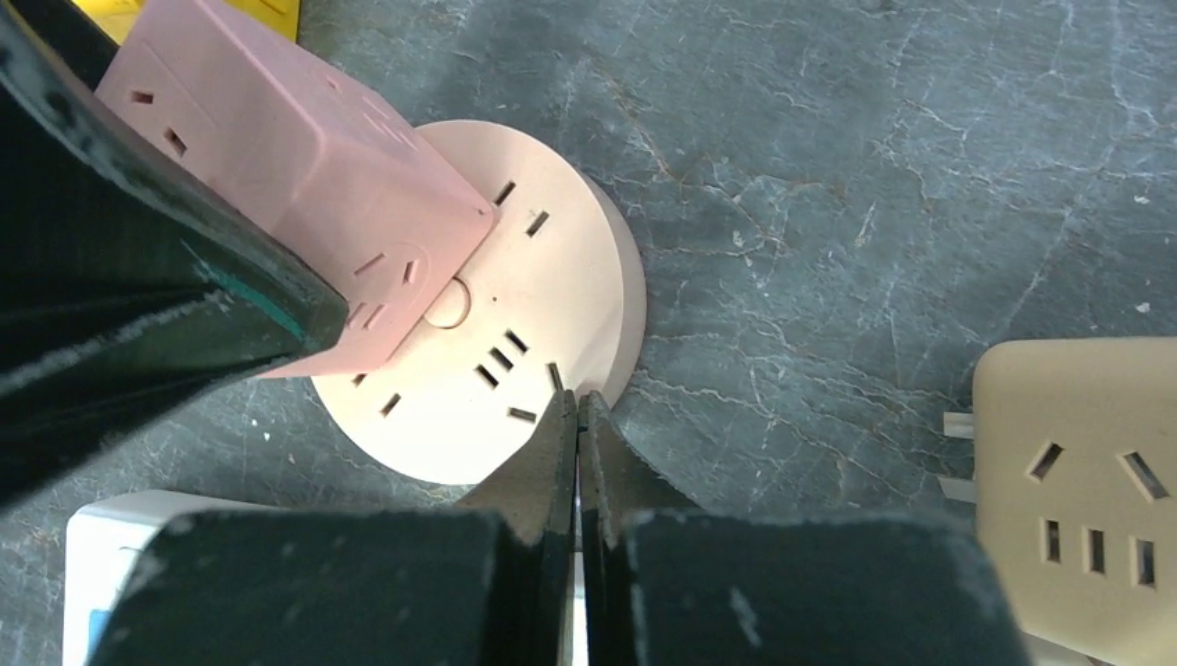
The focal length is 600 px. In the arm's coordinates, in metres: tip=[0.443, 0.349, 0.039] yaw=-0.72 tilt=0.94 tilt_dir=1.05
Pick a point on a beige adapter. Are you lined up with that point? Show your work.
Beige adapter: at (1084, 486)
Going straight down, the gripper lands at: (608, 393)
Error right in the image ≈ 0.097 m
Error up in the image ≈ -0.011 m
Image right, in the arm's axes = (cos(yaw), sin(yaw)) = (cos(-0.72), sin(-0.72)) = (0.752, -0.659)
Image up, in the arm's axes = (-sin(yaw), cos(yaw)) = (0.659, 0.752)
Move = error right × image right + error up × image up = 0.097 × (0.752, -0.659) + (-0.011) × (0.659, 0.752) = (0.066, -0.072) m
Target = tip + move = (0.443, 0.349) + (0.066, -0.072) = (0.509, 0.277) m
Length of the move = √(0.066² + (-0.072)²) = 0.098 m
Lined up (within 0.02 m)? 0.098 ≥ 0.02, so no
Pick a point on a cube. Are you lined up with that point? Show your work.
Cube: at (278, 154)
Going straight down, the gripper lands at: (608, 393)
Error right in the image ≈ -0.040 m
Error up in the image ≈ 0.047 m
Image right, in the arm's axes = (cos(yaw), sin(yaw)) = (cos(-0.72), sin(-0.72)) = (0.752, -0.659)
Image up, in the arm's axes = (-sin(yaw), cos(yaw)) = (0.659, 0.752)
Move = error right × image right + error up × image up = -0.040 × (0.752, -0.659) + 0.047 × (0.659, 0.752) = (0.001, 0.062) m
Target = tip + move = (0.443, 0.349) + (0.001, 0.062) = (0.444, 0.411) m
Length of the move = √(0.001² + 0.062²) = 0.062 m
Lined up (within 0.02 m)? 0.062 ≥ 0.02, so no
